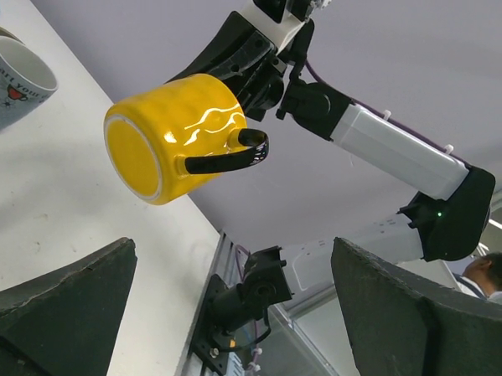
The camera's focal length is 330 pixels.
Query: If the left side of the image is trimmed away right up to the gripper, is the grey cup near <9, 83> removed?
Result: yes
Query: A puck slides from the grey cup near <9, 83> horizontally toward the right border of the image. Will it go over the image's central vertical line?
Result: yes
